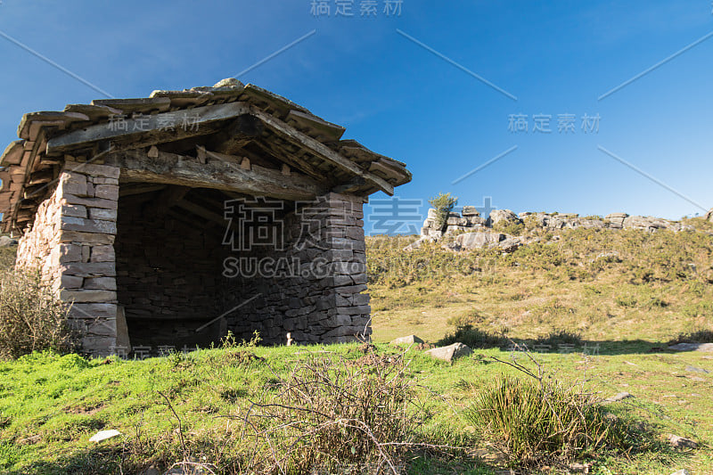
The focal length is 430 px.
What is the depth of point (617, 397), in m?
4.152
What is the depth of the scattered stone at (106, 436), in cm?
311.7
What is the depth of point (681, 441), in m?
3.158
